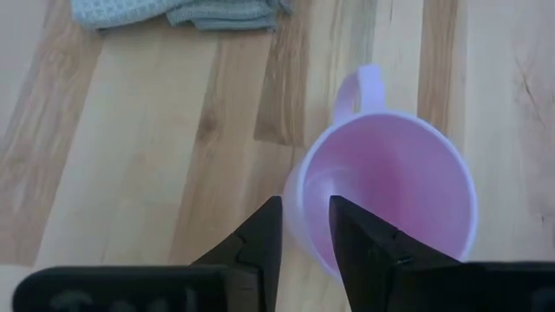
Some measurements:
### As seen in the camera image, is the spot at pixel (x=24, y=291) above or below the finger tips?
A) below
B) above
A

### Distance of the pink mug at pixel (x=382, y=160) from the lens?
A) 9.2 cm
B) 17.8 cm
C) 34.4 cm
B

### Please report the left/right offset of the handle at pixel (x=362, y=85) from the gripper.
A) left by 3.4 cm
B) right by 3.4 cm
B

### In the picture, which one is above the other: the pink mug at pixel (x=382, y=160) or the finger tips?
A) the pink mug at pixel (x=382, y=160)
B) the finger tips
A

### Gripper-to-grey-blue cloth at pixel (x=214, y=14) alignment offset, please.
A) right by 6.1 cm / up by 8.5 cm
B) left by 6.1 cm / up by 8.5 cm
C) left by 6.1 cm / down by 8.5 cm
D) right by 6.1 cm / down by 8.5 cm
B

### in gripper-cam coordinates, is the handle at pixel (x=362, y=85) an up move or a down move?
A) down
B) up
B

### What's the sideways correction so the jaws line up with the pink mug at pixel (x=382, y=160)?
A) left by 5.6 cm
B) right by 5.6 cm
B

